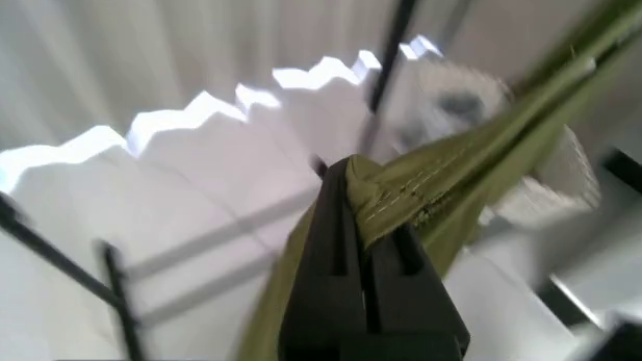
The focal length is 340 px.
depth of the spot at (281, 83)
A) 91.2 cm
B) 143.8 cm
B
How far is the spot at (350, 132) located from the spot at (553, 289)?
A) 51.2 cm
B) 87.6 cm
B
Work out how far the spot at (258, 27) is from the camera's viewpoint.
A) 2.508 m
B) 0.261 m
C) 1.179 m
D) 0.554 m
C
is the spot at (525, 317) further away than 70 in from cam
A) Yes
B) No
B
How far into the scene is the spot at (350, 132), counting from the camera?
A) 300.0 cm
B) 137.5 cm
B
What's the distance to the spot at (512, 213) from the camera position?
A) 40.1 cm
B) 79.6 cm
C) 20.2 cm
B
